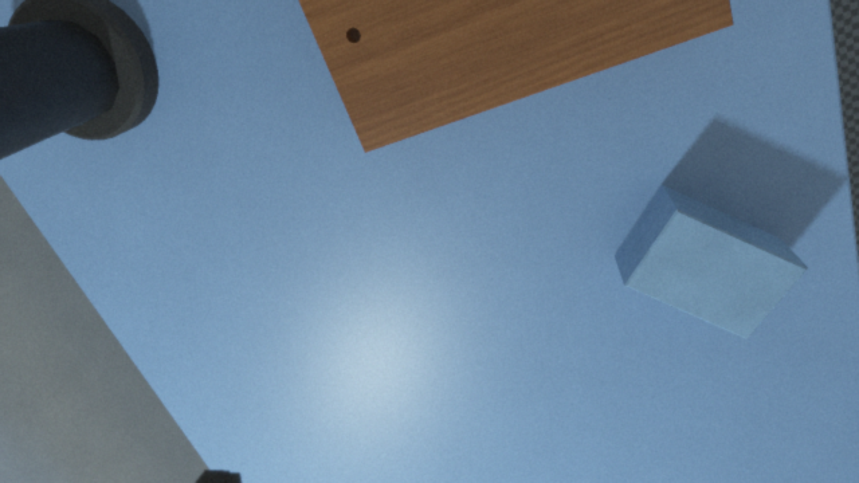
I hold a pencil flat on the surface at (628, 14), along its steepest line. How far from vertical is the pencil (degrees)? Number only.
90
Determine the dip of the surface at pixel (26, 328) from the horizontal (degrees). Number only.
90
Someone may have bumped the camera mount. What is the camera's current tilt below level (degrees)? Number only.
63
